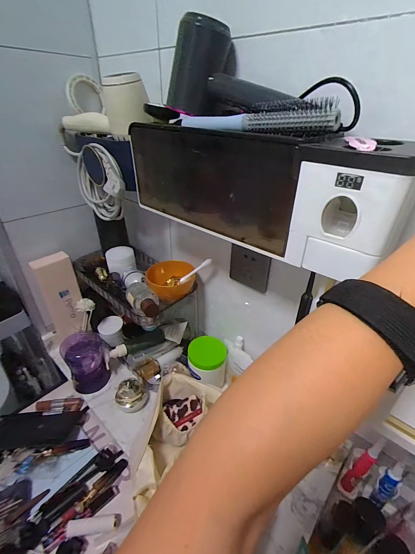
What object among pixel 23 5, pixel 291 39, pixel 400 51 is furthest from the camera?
pixel 23 5

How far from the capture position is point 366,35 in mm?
289

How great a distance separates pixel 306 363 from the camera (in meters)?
0.15

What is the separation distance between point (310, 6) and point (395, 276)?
34.6 centimetres

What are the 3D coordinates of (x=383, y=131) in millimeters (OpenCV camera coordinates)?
(199, -164, 306)

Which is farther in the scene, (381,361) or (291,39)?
(291,39)

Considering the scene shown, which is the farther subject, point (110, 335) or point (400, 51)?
point (110, 335)

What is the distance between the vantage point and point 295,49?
33.4 centimetres

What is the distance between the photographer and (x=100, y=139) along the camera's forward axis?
499 millimetres

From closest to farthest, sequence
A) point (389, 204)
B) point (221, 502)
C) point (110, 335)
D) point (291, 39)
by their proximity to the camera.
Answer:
point (221, 502), point (389, 204), point (291, 39), point (110, 335)

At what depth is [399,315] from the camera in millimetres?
143

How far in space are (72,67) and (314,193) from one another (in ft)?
1.97

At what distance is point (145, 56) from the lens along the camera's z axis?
486 mm

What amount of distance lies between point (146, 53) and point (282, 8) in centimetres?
27.1

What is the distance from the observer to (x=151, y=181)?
49.2cm

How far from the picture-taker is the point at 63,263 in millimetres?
691

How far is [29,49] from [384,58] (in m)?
0.59

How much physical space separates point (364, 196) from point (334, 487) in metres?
0.57

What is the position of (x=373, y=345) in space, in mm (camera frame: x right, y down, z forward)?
(87, 36, 142)

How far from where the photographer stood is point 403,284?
0.500 feet

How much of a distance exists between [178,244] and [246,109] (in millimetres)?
357

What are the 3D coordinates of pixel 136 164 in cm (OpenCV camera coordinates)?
(-12.7, -20.1, 48.4)

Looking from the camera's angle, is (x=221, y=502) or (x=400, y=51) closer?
(x=221, y=502)
